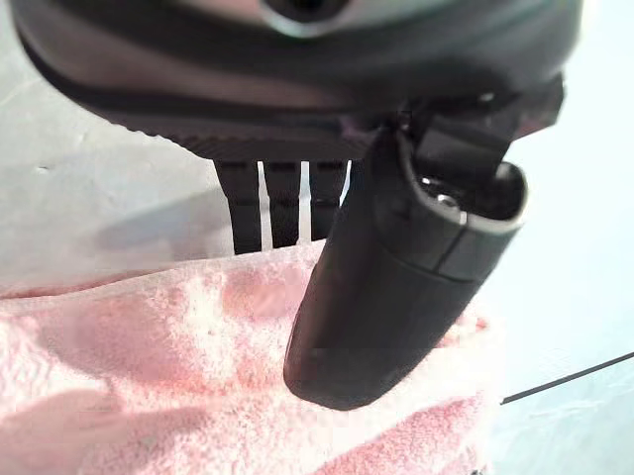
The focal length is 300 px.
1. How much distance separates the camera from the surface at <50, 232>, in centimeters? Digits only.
17.3
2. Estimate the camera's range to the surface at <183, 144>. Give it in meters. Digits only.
0.078
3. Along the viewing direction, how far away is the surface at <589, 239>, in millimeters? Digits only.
270
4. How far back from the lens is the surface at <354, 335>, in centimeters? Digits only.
6.7
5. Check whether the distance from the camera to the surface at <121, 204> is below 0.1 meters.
no
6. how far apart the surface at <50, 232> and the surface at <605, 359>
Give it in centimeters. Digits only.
47.2
